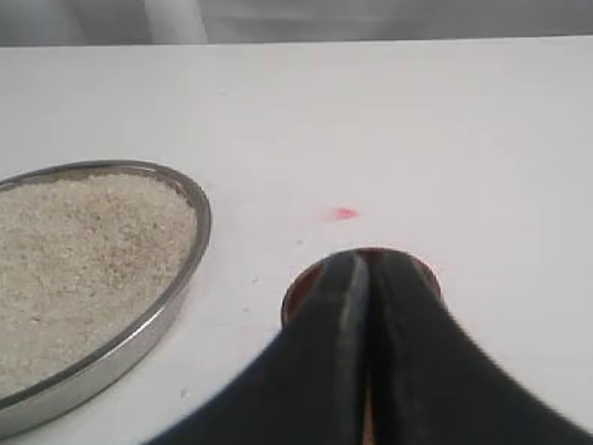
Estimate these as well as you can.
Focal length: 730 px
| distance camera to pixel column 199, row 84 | 715 mm. |
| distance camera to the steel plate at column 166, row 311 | 409 mm. |
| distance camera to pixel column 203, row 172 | 574 mm. |
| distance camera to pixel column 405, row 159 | 536 mm. |
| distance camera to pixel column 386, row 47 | 713 mm. |
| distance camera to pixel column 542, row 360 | 363 mm. |
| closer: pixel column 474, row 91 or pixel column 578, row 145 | Pixel column 578, row 145. |
